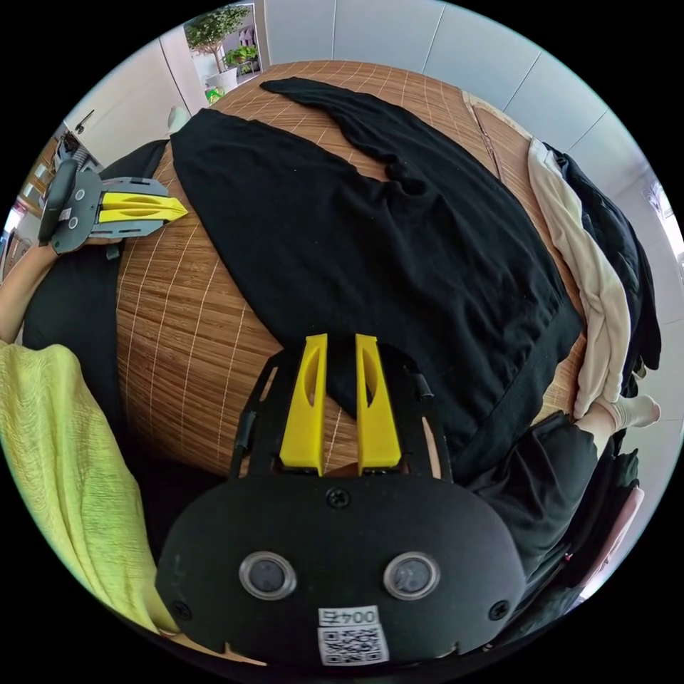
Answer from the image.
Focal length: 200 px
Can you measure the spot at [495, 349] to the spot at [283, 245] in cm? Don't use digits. Thirty-one centimetres.
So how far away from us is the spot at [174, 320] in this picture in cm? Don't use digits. Twenty-three centimetres.
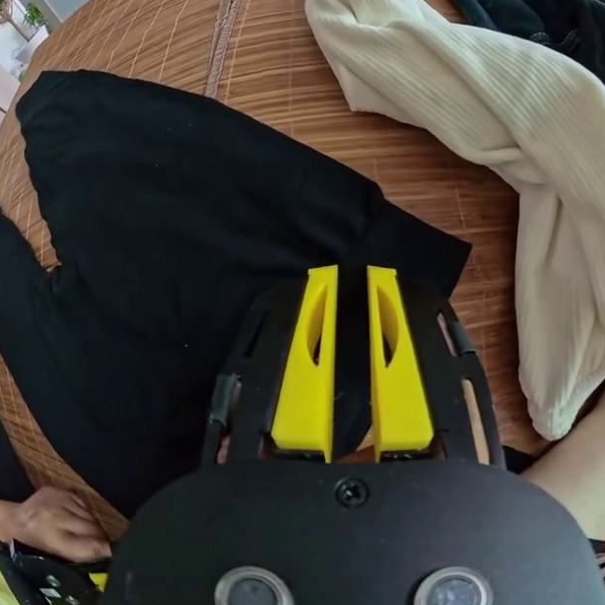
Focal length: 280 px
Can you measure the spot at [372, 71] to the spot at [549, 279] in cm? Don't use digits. Twenty-five centimetres.
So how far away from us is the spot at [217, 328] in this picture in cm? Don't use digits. Twenty-four centimetres.
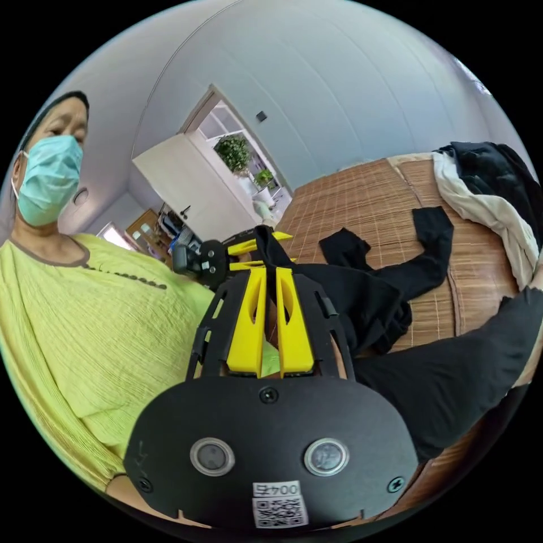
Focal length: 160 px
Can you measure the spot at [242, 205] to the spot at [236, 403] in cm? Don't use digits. Three hundred four centimetres.
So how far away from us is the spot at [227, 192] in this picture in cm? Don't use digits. Two hundred forty-eight centimetres.
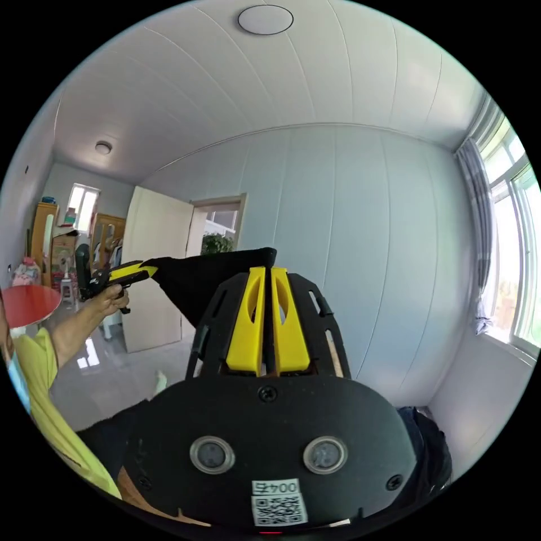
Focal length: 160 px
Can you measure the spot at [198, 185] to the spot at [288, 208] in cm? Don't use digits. Two hundred seven centimetres.
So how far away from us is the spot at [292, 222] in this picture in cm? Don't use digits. One hundred ninety-nine centimetres.
